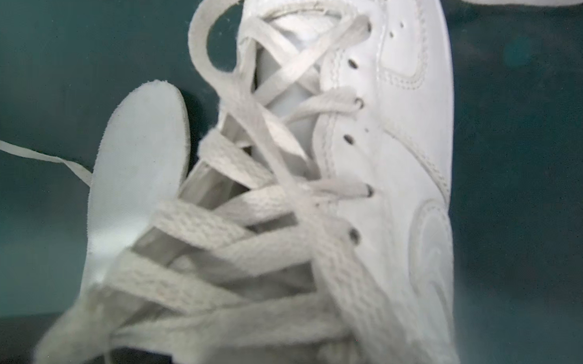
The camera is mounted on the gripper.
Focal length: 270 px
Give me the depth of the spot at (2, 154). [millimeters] About 257 mm.
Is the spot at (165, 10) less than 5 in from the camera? no
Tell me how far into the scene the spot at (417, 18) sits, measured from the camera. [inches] That's 4.0 in.
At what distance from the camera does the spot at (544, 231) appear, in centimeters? It's roughly 12.8 cm from the lens.
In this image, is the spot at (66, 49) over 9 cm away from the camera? yes
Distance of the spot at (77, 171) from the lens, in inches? Estimated at 8.7 in.
